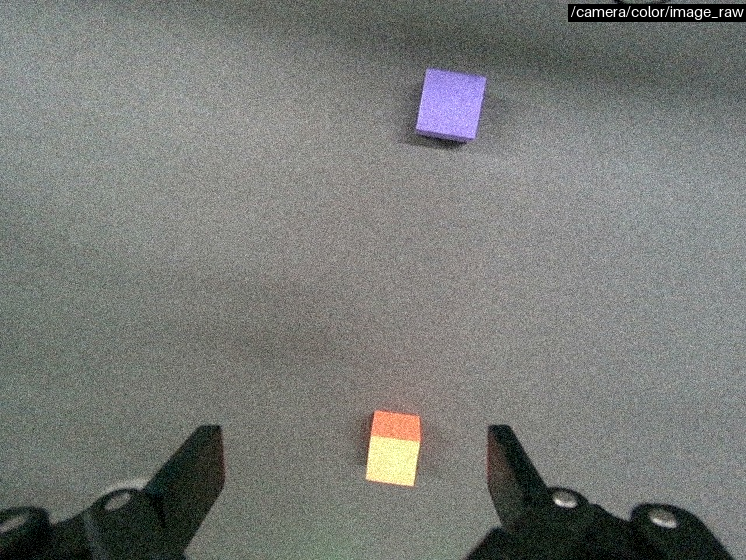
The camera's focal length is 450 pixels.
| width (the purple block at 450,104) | 62 mm |
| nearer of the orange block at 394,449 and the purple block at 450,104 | the purple block |
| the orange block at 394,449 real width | 61 mm |
